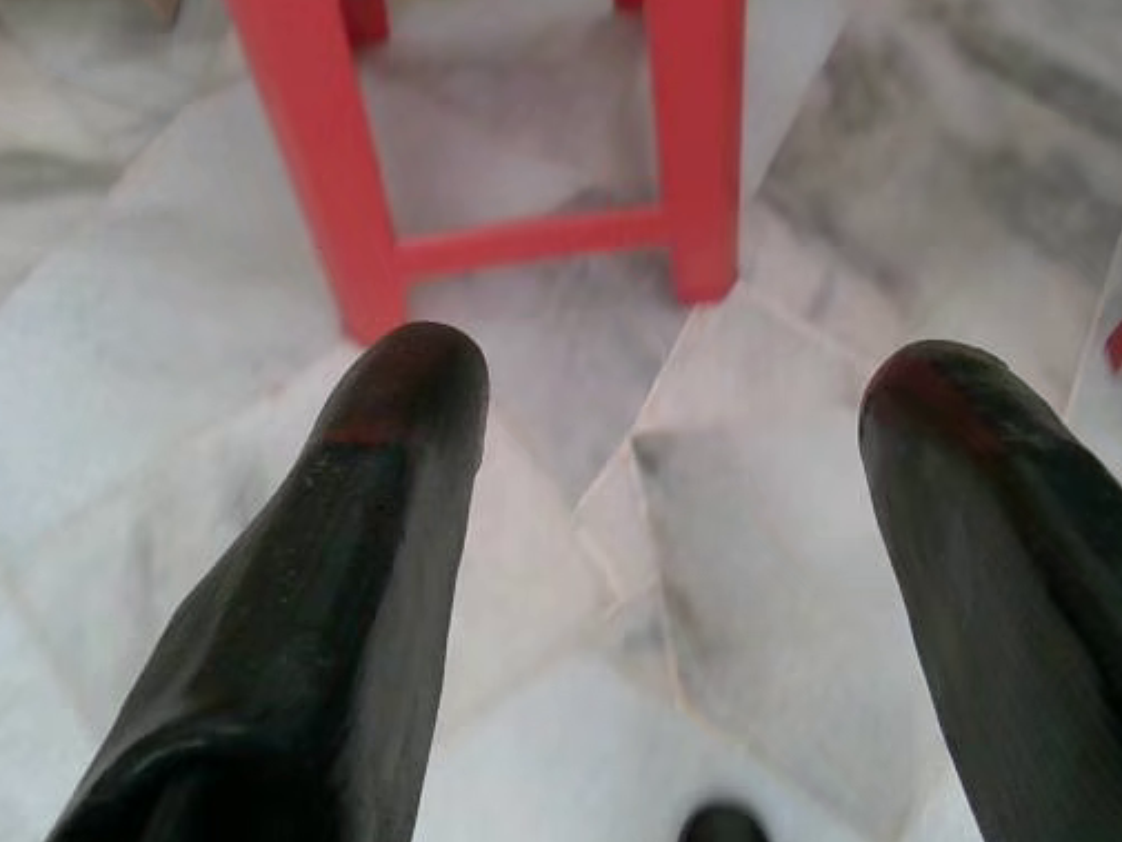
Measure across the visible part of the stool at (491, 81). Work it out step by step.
Real span ≈ 28.4 cm
Endpoints: (256, 81), (740, 81)
Span in pixels = 740 - 256 = 484 px
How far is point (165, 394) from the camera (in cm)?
76.7
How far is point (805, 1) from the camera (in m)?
0.925
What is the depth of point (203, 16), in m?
0.918
